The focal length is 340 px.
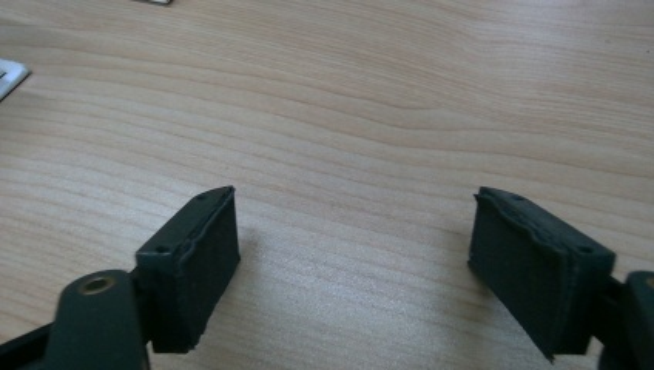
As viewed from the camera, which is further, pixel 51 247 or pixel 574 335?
pixel 51 247

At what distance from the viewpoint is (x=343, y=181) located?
0.389 ft

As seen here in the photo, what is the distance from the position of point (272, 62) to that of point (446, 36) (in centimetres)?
8.1

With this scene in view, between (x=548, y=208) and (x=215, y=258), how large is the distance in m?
0.108

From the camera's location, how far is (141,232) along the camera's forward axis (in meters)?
0.110

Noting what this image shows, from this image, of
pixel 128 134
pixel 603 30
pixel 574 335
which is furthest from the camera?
pixel 603 30

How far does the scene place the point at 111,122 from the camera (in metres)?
0.130

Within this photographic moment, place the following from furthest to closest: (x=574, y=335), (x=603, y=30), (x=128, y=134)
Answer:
(x=603, y=30) → (x=128, y=134) → (x=574, y=335)

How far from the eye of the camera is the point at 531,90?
138 millimetres

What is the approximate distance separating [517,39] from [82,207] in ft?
0.624

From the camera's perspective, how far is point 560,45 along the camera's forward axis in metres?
0.151

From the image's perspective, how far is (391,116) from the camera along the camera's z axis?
0.132 meters

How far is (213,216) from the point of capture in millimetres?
75

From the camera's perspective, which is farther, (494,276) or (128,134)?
(128,134)

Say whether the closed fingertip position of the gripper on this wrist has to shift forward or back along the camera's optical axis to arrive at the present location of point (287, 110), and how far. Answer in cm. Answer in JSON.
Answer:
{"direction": "forward", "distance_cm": 2.1}

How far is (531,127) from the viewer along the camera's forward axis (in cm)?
12.9

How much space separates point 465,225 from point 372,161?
3.8cm

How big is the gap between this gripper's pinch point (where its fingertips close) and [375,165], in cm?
1.9

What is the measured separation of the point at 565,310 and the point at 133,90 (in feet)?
0.519

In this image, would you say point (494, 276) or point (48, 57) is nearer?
point (494, 276)

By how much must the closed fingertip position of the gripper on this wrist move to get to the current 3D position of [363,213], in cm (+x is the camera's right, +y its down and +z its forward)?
(0.4, 0.3, 0.1)

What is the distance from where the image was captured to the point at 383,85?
13.9cm

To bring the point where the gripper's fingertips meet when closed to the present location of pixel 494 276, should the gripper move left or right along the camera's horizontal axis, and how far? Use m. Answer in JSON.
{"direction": "right", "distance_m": 0.031}

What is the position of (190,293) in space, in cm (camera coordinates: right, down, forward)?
(-2.6, 2.1, 6.4)

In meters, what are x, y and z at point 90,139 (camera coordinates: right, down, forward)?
(-0.090, -0.017, 0.127)

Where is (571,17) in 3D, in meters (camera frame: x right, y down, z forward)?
(0.118, -0.080, 0.160)

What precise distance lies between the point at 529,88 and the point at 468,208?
0.065 metres
